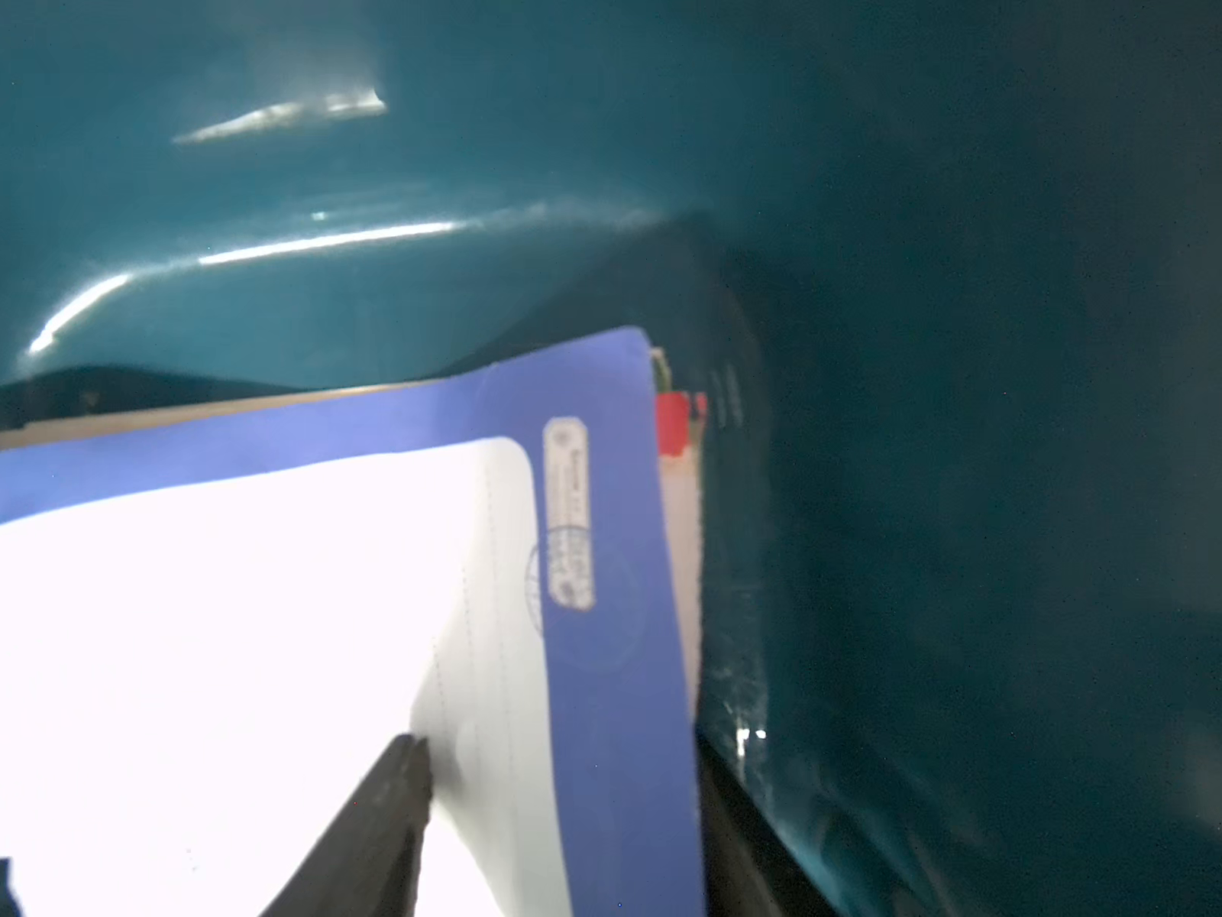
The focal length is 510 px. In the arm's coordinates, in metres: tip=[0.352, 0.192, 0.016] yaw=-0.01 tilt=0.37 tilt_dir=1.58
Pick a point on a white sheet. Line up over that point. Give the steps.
White sheet: at (197, 635)
Going straight down, the gripper lands at: (554, 757)
Error right in the image ≈ -0.057 m
Error up in the image ≈ 0.026 m
Image right, in the arm's axes = (cos(yaw), sin(yaw)) = (cos(-0.01), sin(-0.01)) = (1.000, -0.010)
Image up, in the arm's axes = (-sin(yaw), cos(yaw)) = (0.010, 1.000)
Move = error right × image right + error up × image up = -0.057 × (1.000, -0.010) + 0.026 × (0.010, 1.000) = (-0.057, 0.027) m
Target = tip + move = (0.352, 0.192) + (-0.057, 0.027) = (0.295, 0.219) m
Distance to move = √((-0.057)² + 0.027²) = 0.063 m
Lined up before moving (within 0.02 m)? 0.063 ≥ 0.02, so no
